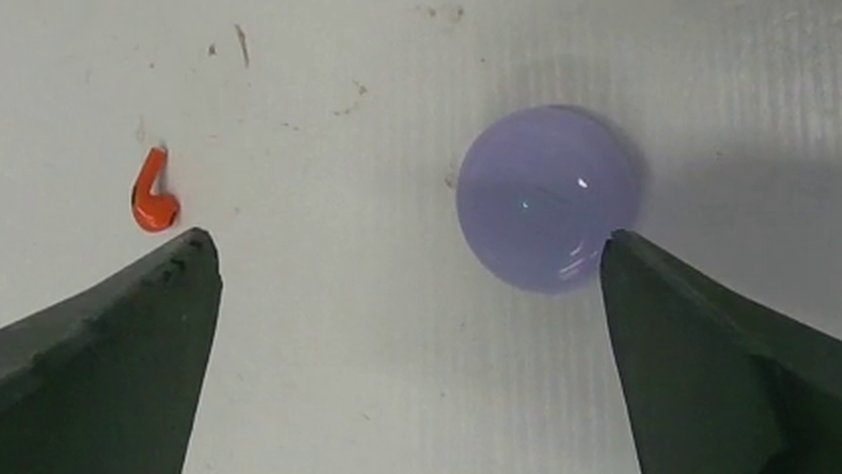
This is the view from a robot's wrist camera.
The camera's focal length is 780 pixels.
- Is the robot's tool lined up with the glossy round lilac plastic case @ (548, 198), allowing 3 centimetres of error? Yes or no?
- No
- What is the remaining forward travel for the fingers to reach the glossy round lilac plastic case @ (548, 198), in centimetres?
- About 3.5 centimetres
